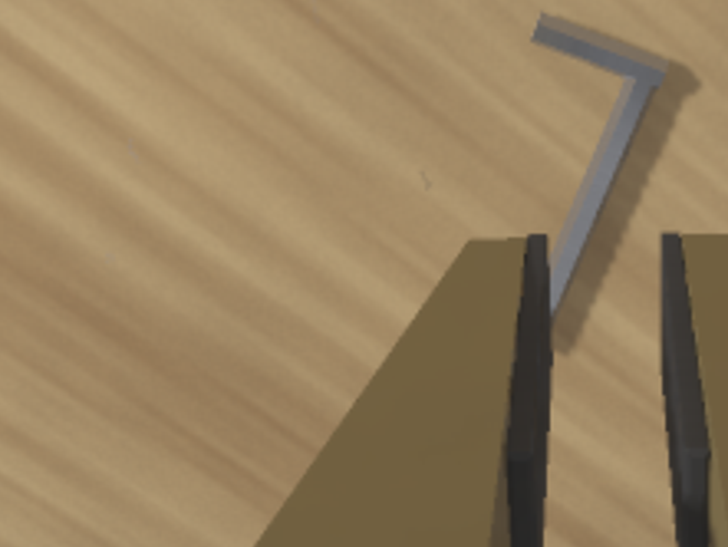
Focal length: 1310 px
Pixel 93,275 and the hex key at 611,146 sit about 0.065 metres from each other.
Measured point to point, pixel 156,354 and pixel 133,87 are 0.035 metres apart.
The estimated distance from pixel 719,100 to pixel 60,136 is 0.076 metres.
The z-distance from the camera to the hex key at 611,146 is 0.144 metres.
